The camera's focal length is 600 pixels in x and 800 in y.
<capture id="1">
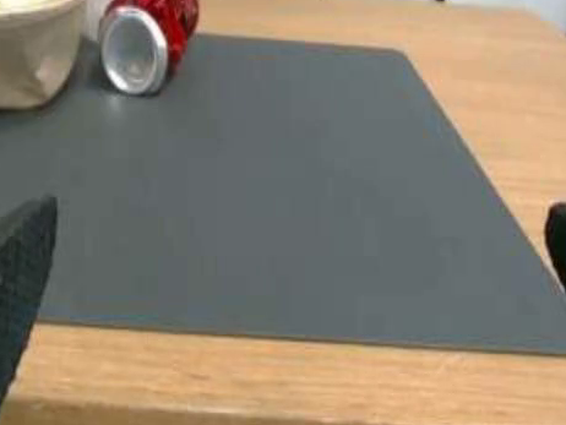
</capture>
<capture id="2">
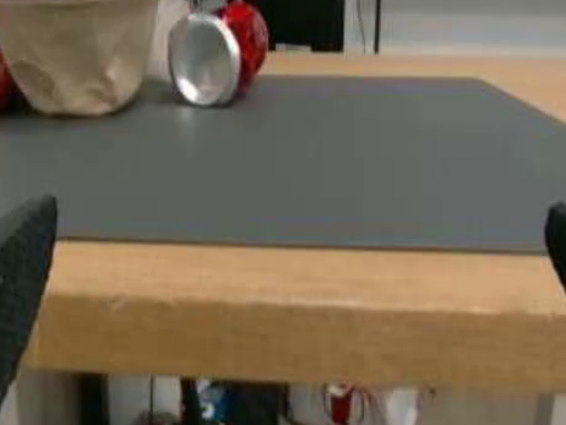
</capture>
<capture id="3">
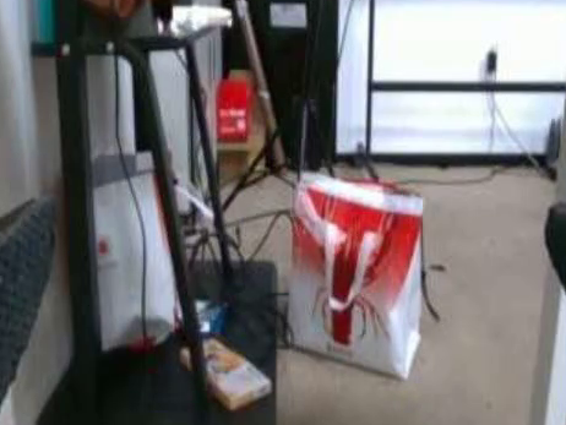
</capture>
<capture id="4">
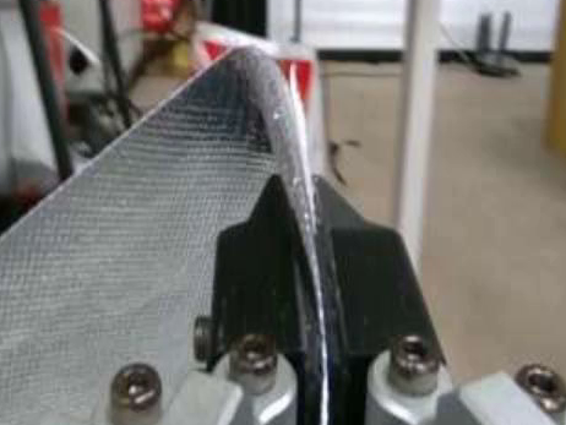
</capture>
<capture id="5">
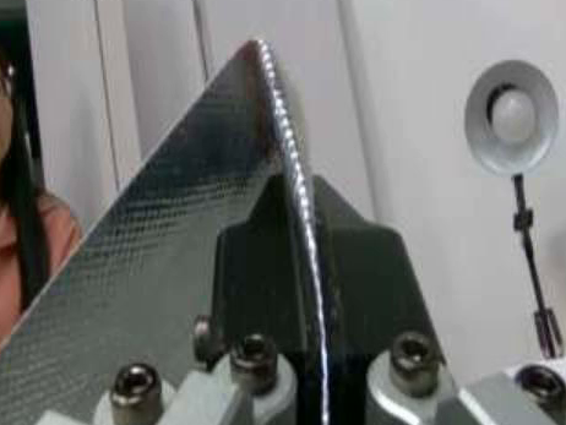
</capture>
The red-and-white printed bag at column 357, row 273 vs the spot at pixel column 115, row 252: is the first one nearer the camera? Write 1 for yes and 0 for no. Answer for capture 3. 0
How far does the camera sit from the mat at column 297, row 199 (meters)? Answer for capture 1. about 0.368 metres
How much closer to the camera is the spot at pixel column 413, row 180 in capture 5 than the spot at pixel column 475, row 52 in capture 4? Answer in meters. 1.510 metres
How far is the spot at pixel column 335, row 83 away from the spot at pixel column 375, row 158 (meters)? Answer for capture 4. about 0.881 metres
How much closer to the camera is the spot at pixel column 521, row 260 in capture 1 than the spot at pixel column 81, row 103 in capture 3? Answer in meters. 0.661 metres
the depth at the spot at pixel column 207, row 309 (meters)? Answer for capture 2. about 0.187 metres
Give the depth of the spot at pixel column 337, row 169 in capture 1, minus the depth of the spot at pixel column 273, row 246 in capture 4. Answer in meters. 0.284 metres
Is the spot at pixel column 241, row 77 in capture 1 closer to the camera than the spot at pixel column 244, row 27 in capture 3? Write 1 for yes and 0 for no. 1
